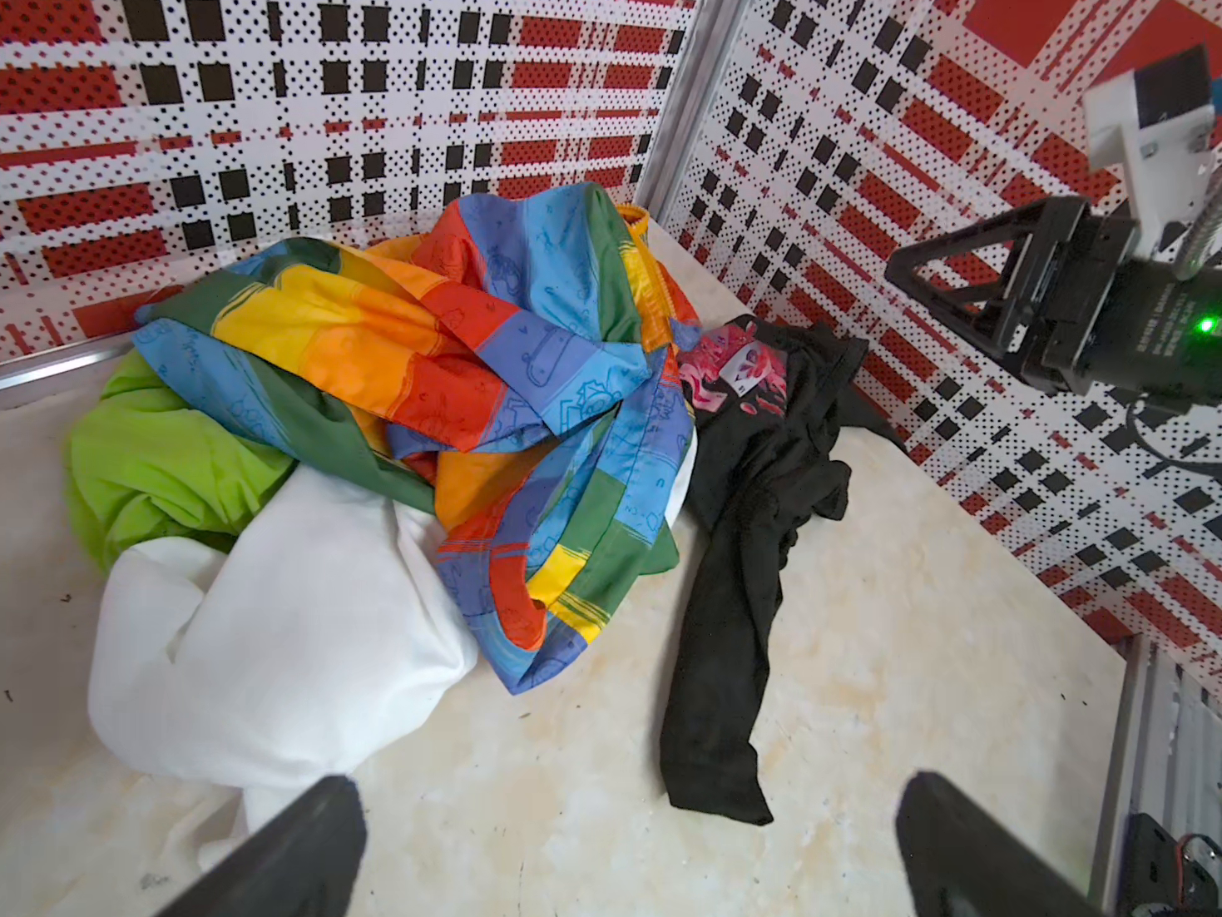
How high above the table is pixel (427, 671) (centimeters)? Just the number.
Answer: 4.9
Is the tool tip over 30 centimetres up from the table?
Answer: nope
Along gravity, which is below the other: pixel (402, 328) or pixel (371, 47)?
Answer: pixel (402, 328)
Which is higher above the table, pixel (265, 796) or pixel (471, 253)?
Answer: pixel (471, 253)
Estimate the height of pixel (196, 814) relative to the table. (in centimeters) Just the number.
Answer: 0.0
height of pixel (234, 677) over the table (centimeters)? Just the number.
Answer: 5.4
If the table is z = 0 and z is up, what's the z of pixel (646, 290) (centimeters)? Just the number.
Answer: 13.2
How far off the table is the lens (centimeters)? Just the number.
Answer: 35.8
